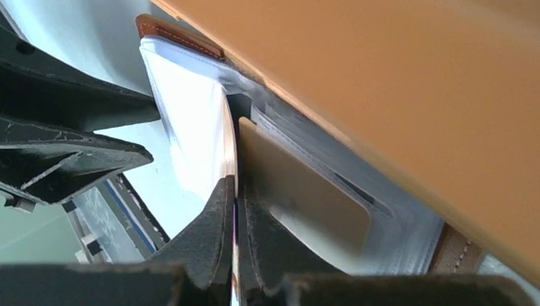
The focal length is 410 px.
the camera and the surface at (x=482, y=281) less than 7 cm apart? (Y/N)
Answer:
Y
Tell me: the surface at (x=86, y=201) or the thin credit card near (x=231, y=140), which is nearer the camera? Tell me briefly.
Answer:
The thin credit card near (x=231, y=140) sits closer.
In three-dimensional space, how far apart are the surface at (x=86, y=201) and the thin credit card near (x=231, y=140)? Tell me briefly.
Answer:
Somewhere around 63 cm.
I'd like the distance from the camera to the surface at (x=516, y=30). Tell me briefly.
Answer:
7 cm, roughly.
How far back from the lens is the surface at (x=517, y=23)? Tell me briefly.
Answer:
7 cm, roughly.
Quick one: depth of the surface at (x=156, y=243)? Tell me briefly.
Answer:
Approximately 40 cm.
